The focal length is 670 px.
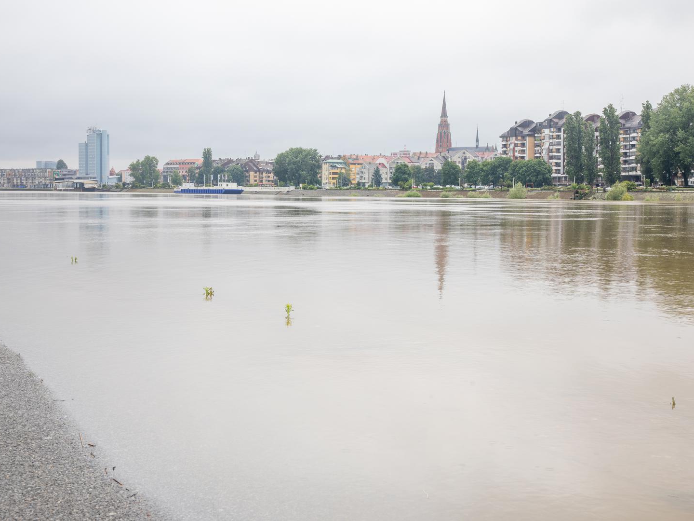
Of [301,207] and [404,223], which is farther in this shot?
[301,207]

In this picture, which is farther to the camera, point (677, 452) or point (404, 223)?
point (404, 223)

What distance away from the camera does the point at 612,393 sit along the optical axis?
6.69m

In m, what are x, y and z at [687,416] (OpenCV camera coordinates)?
(3.10, 1.42, 6.01)

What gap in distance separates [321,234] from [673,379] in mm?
22702

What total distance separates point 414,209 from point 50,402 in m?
60.2

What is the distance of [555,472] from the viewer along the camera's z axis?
491 cm

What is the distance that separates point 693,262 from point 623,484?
1542 centimetres

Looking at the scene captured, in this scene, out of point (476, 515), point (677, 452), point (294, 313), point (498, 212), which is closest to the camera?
point (476, 515)

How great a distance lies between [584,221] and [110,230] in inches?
1080

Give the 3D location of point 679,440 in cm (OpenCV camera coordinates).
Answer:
(276, 149, 547)

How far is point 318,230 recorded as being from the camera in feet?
106

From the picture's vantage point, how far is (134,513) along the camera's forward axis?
169 inches

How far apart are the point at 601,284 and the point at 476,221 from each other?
26.8m

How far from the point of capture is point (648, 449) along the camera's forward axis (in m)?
5.31

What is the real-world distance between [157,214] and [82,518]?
48.1 meters

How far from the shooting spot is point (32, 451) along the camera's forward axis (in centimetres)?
520

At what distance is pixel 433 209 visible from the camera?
2535 inches

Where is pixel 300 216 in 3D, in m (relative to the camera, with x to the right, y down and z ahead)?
(-3.35, -3.15, 48.17)

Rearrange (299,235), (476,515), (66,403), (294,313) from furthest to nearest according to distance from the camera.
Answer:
(299,235) > (294,313) > (66,403) > (476,515)

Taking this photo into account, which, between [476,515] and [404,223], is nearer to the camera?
[476,515]

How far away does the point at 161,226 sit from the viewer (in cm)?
3484

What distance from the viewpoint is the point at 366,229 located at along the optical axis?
32675 mm
